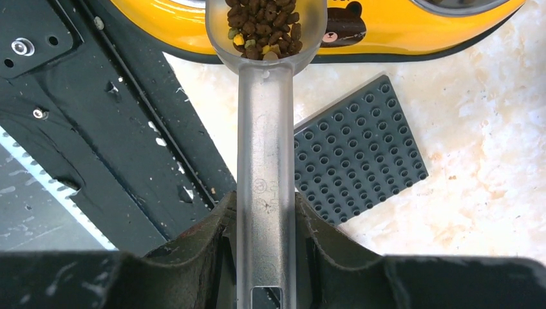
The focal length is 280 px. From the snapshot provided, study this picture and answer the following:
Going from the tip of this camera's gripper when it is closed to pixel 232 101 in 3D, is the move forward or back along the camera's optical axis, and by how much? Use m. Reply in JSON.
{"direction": "forward", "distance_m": 0.104}

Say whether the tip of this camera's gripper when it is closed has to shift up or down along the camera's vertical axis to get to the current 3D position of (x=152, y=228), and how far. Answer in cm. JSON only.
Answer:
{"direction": "down", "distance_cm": 5.7}

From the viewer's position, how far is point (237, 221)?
108 millimetres

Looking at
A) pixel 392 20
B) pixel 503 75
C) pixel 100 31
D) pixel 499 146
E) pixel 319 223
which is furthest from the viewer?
pixel 499 146

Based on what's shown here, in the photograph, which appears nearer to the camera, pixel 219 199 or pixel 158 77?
pixel 158 77

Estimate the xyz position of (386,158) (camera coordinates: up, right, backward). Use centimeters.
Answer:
(-0.2, 11.7, -28.6)

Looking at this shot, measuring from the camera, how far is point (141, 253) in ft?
1.02

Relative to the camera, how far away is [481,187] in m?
0.33

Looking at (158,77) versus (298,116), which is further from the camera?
(298,116)

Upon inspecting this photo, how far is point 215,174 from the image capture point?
11.35 inches

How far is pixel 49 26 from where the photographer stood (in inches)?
8.01

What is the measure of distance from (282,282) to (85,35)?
0.772ft

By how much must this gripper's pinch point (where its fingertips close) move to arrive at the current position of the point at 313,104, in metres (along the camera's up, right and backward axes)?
(0.069, 0.042, -0.113)

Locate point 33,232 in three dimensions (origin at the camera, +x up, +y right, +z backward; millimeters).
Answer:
(-79, -250, -287)

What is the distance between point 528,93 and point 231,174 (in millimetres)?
314

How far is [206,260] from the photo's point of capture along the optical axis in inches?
2.50

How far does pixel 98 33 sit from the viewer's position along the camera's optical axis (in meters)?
0.22

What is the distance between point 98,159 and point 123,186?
34mm

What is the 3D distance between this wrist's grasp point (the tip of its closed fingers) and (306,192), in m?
0.15

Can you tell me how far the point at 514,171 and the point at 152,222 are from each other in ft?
1.37

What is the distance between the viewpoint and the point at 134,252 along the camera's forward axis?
1.019 feet

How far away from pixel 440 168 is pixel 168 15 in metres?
0.31

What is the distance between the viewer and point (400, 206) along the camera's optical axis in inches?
12.99

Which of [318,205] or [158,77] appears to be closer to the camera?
[158,77]

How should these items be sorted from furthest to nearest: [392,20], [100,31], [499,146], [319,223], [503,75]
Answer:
[499,146]
[503,75]
[100,31]
[392,20]
[319,223]

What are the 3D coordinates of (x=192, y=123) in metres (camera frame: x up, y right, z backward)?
(0.031, -0.076, -0.263)

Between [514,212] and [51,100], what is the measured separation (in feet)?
1.73
